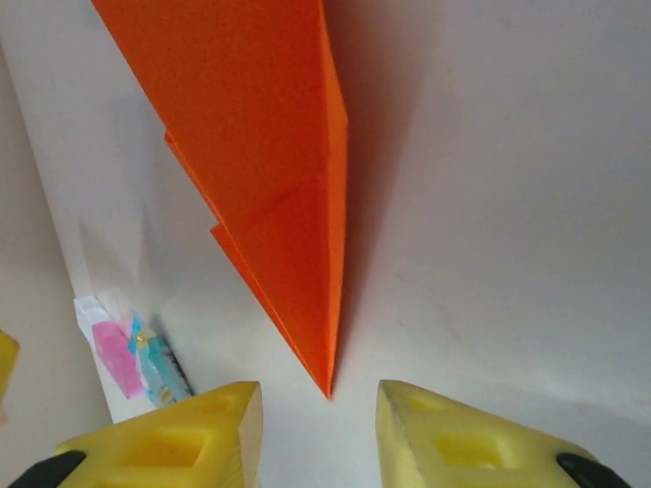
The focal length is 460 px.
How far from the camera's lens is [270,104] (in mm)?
151

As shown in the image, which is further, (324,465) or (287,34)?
(324,465)

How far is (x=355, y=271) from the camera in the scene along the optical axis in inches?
6.96

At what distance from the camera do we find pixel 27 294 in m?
0.600

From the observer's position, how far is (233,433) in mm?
69

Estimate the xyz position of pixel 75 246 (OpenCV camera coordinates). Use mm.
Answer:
(-297, 3, 532)

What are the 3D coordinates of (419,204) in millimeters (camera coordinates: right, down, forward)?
(30, -13, 146)

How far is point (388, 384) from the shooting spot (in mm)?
88

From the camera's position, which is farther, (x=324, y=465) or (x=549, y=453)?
(x=324, y=465)

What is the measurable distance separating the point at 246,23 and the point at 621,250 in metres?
0.122

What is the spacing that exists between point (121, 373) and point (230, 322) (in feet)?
0.694

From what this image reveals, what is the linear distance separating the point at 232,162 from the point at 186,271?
16.4 centimetres

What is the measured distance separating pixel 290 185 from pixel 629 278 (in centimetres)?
10.5

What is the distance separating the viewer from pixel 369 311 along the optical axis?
177 millimetres

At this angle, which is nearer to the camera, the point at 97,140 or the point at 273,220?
the point at 273,220

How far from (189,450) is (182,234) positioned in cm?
23.3

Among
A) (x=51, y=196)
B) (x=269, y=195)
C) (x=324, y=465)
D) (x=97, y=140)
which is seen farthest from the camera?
(x=51, y=196)

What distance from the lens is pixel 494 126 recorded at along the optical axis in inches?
4.80

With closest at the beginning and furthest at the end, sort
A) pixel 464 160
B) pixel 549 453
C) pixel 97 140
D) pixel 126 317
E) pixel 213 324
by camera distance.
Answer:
pixel 549 453
pixel 464 160
pixel 213 324
pixel 97 140
pixel 126 317

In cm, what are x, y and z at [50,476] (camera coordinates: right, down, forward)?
(-3.5, 3.0, 5.8)

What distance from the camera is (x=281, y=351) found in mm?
234

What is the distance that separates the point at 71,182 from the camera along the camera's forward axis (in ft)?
1.540

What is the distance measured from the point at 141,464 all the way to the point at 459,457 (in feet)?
0.164
